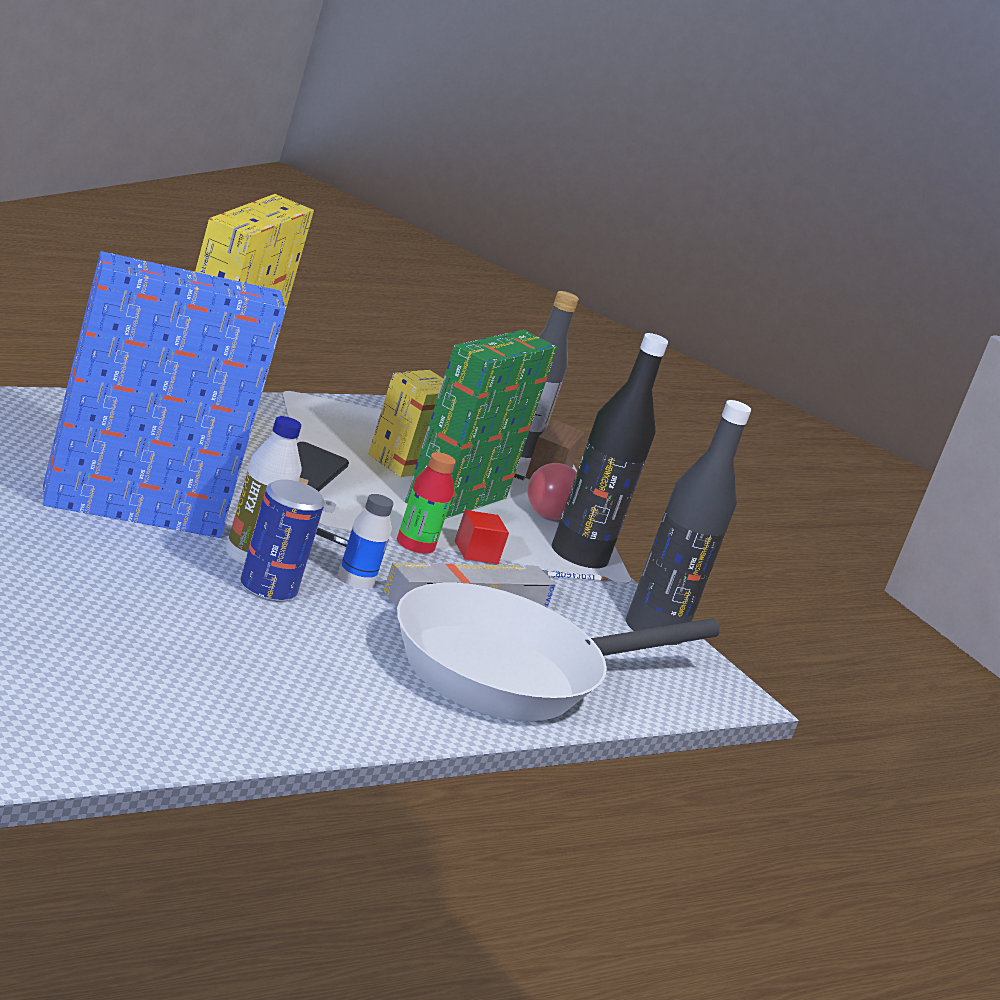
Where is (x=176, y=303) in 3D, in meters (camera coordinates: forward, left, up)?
(2.411, 0.351, 0.213)

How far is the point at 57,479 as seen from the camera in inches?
97.51

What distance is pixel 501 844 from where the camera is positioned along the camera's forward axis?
12.226 ft

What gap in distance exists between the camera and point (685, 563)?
2.61m

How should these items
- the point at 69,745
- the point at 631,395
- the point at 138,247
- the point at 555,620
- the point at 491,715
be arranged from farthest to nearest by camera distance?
the point at 138,247, the point at 631,395, the point at 555,620, the point at 491,715, the point at 69,745

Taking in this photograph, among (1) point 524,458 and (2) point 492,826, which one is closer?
(1) point 524,458

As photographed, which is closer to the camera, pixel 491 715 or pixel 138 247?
pixel 491 715

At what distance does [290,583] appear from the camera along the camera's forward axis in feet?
8.01

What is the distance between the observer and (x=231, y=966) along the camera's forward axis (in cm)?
320.6

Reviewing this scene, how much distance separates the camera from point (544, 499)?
284.7cm

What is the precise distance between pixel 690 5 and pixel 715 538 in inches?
152.65

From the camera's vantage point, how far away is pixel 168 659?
226.4 centimetres

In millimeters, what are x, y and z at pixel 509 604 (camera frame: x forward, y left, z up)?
(2540, -11, -119)

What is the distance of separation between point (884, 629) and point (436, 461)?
8.582 ft

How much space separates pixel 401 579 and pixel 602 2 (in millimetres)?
4112

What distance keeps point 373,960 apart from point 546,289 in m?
3.54

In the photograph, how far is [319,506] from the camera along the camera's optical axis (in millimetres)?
2417

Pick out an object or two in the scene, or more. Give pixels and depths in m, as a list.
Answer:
- can [282,540]: 2.413 m
